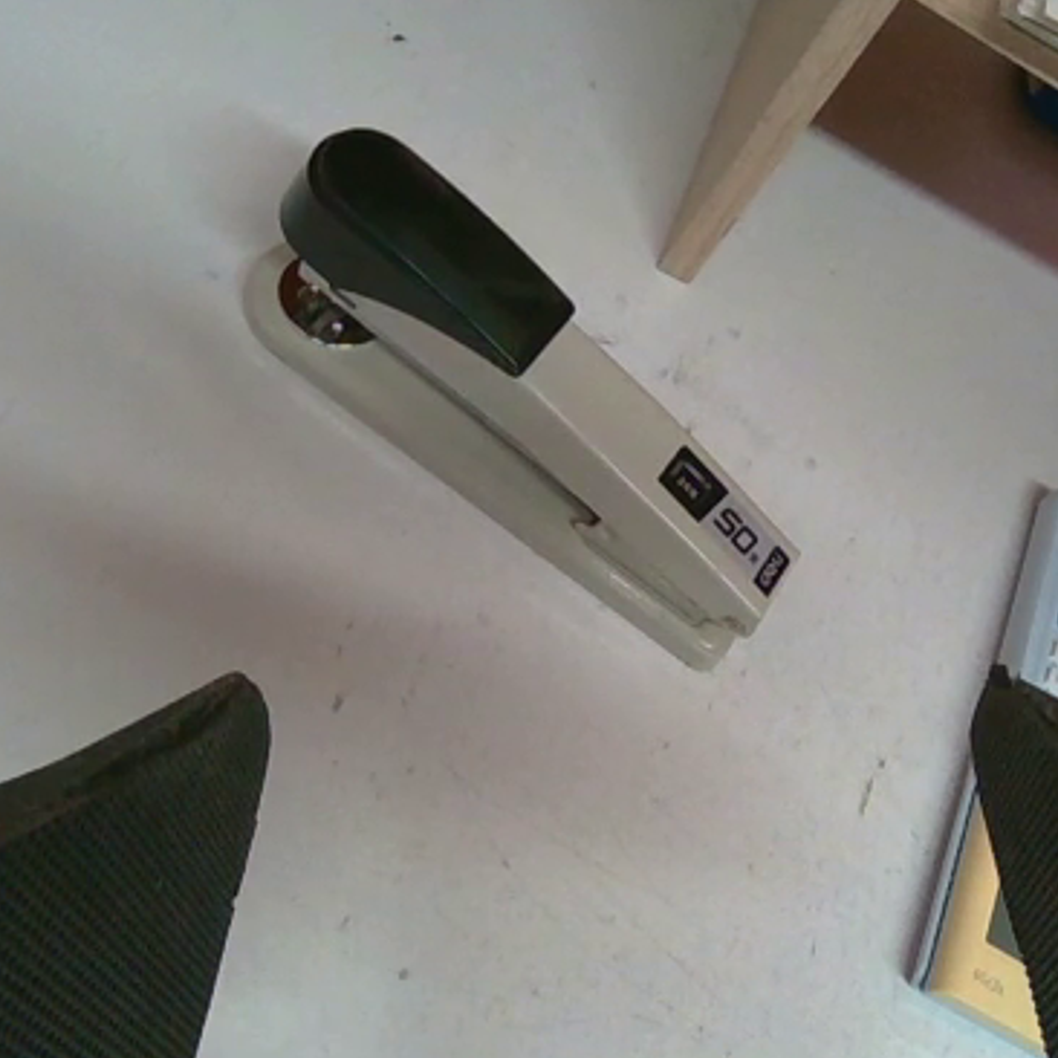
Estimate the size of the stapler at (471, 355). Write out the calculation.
Real span ≈ 14.1 cm
Edges: (282, 204), (769, 594)
Span in the image = sqrt((769 - 282)^2 + (594 - 204)^2) = 624 px
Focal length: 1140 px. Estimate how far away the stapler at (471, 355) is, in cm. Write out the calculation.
Distance from the camera = focal length * real span / span in the image = 1140 * 14.1 / 624 = 25.8 cm
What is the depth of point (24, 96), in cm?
28.0
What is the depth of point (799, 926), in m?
0.277
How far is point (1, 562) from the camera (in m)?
0.238
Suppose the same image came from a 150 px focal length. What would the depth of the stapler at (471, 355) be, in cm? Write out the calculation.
Distance from the camera = focal length * real span / span in the image = 150 * 14.1 / 624 = 3.4 cm
